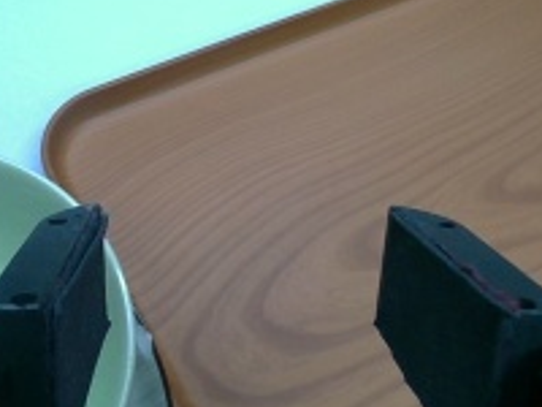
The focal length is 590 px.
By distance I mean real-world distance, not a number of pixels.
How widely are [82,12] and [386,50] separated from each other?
15.4cm

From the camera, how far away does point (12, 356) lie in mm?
71

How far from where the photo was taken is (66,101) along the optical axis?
240 mm

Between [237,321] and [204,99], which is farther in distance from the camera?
[204,99]

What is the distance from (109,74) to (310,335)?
149 mm

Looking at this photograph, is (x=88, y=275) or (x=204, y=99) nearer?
(x=88, y=275)

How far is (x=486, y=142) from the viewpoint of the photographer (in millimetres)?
288

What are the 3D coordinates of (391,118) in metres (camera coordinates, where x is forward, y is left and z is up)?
(0.285, -0.055, 0.039)

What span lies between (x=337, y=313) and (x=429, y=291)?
5.35 inches

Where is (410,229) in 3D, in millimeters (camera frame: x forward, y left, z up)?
(99, -22, -4)

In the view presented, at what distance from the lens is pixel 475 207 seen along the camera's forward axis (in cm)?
26.5

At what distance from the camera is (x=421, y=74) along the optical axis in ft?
1.000

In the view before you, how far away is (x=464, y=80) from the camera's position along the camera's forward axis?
1.011 feet

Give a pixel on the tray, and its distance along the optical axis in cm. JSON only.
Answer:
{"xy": [426, 142], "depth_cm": 28.1}

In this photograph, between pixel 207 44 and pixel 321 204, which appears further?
pixel 207 44

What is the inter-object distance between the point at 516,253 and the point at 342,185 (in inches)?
2.95

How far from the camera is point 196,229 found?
233 millimetres

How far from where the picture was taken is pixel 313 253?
23.8 centimetres
